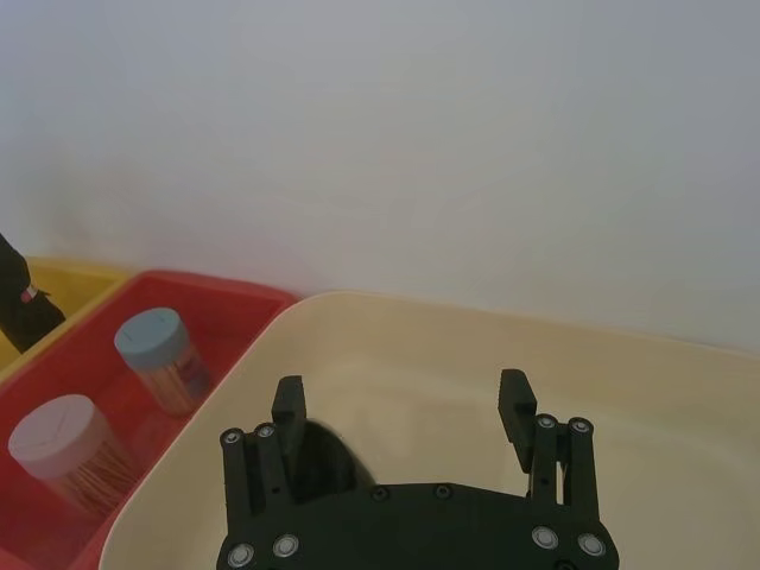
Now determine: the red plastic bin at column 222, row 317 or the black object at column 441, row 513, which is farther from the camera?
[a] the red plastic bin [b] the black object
[a]
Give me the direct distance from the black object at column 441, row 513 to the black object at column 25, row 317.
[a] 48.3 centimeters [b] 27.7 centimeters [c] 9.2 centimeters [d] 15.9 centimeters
[a]
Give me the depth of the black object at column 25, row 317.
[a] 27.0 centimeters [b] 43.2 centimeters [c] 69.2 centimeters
[b]
